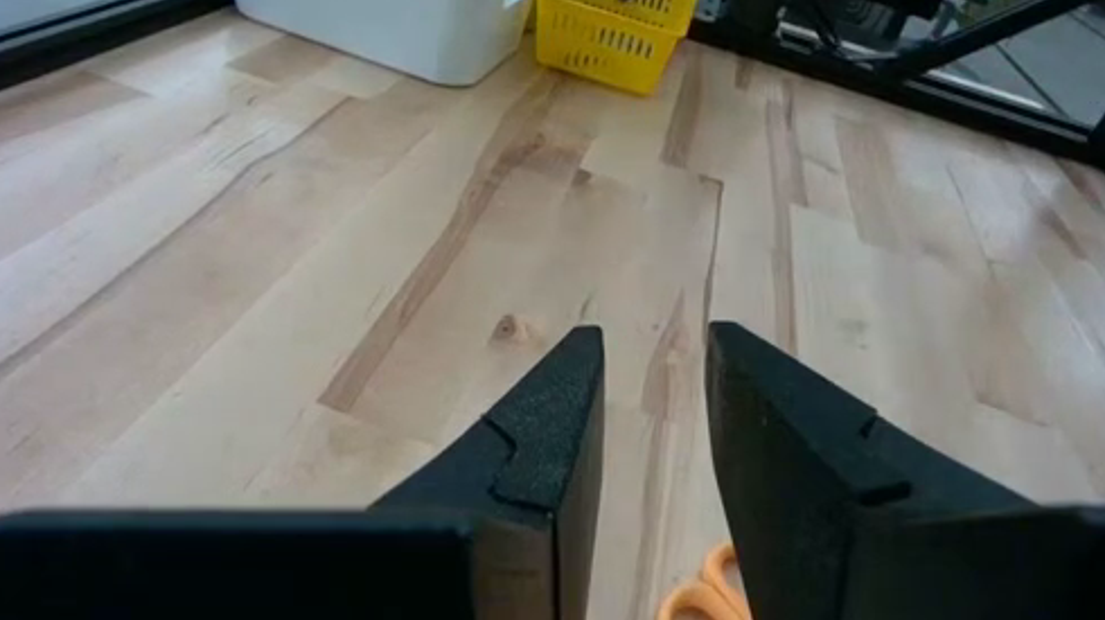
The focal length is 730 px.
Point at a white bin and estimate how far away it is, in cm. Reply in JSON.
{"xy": [413, 7], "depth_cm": 45.2}
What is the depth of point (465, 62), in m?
0.480
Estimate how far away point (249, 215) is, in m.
0.327
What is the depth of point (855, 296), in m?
0.394
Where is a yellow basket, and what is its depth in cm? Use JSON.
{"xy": [610, 37], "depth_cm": 52.4}
